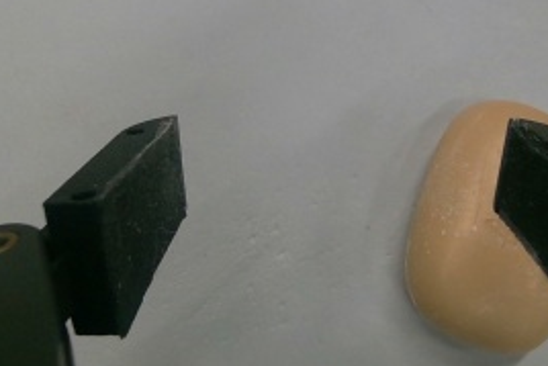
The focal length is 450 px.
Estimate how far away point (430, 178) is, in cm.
16.6
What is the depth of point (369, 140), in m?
0.184
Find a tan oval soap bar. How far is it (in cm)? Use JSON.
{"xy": [483, 293], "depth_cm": 14.4}
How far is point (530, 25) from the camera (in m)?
0.210
